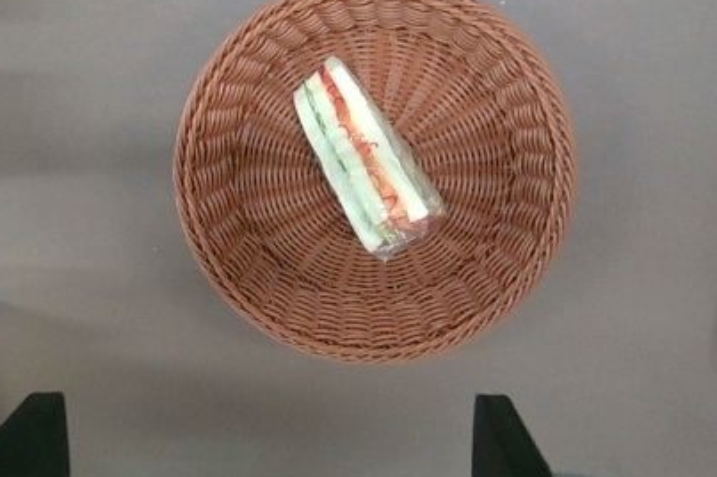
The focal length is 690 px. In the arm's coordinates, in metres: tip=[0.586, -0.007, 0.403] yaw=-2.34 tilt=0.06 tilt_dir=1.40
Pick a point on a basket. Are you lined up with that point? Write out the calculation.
Basket: pixel (235, 226)
Going straight down, the gripper lands at: (329, 168)
Offset right in the image: about -0.079 m
Offset up in the image: about -0.060 m
Image right, in the arm's axes = (cos(yaw), sin(yaw)) = (cos(-2.34), sin(-2.34)) = (-0.696, -0.718)
Image up, in the arm's axes = (-sin(yaw), cos(yaw)) = (0.718, -0.696)
Move = offset right * image right + offset up * image up = -0.079 * (-0.696, -0.718) + (-0.060) * (0.718, -0.696) = (0.012, 0.098) m
New position = tip + move = (0.586, -0.007) + (0.012, 0.098) = (0.598, 0.091) m
Distance to move = sqrt(0.012^2 + 0.098^2) = 0.099 m
Lined up (within 0.02 m)? 0.099 >= 0.02, so no
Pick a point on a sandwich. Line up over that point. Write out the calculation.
Sandwich: pixel (369, 157)
Going straight down, the gripper lands at: (329, 168)
Offset right in the image: about 0.027 m
Offset up in the image: about 0.009 m
Image right, in the arm's axes = (cos(yaw), sin(yaw)) = (cos(-2.34), sin(-2.34)) = (-0.696, -0.718)
Image up, in the arm's axes = (-sin(yaw), cos(yaw)) = (0.718, -0.696)
Move = offset right * image right + offset up * image up = 0.027 * (-0.696, -0.718) + 0.009 * (0.718, -0.696) = (-0.012, -0.026) m
New position = tip + move = (0.586, -0.007) + (-0.012, -0.026) = (0.574, -0.033) m
Distance to move = sqrt((-0.012)^2 + (-0.026)^2) = 0.029 m
Lined up to begin with (within 0.02 m)? 0.029 >= 0.02, so no
